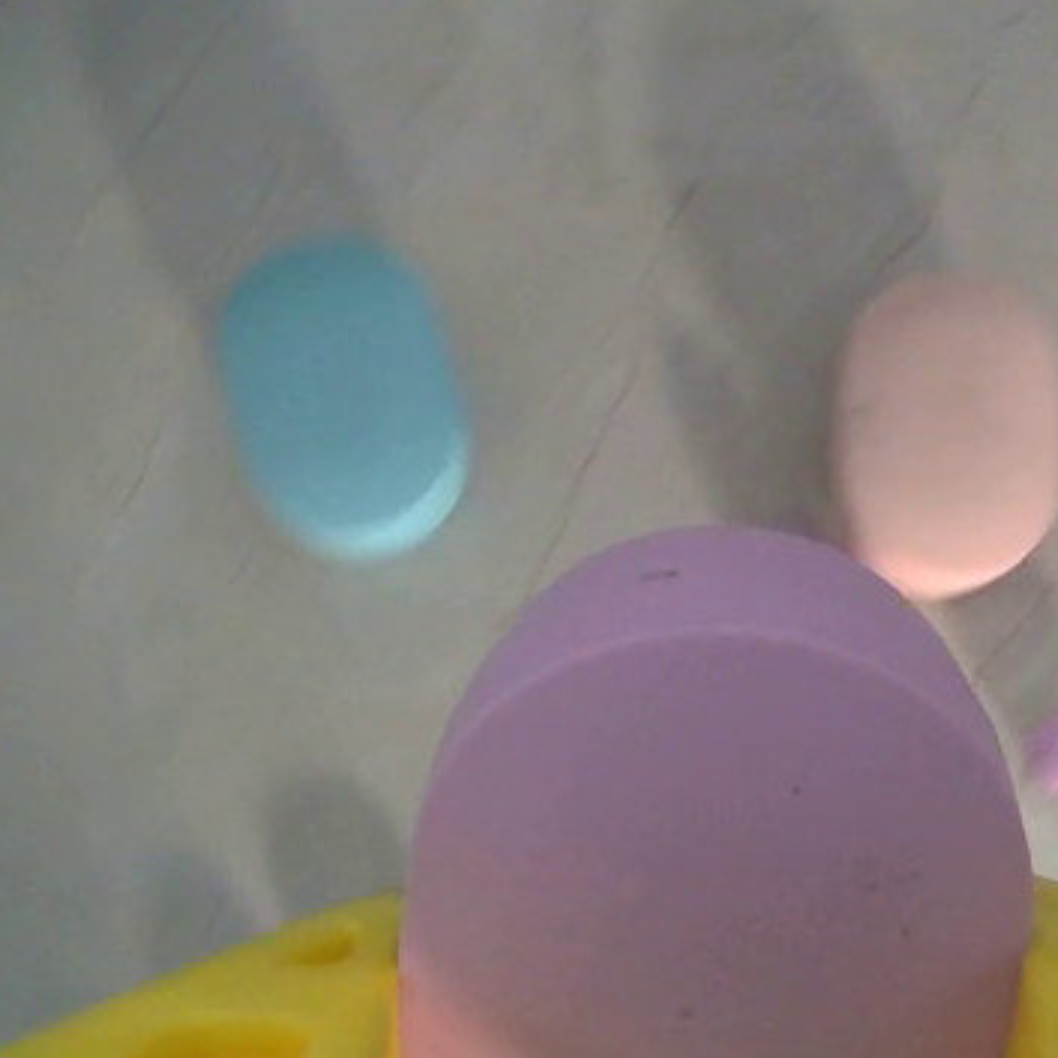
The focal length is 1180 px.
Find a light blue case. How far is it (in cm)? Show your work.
Location: (331, 346)
Opposite edges: (303, 244), (381, 555)
Apparent size = √((381 − 303)² + (555 − 244)²) = 321 px
True size ≈ 6.0 cm
Distance = focal length × true size / apparent size = 1180 × 6.0 / 321 = 22.1 cm
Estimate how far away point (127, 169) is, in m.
0.25
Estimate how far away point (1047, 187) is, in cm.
25.5
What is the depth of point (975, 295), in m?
0.22
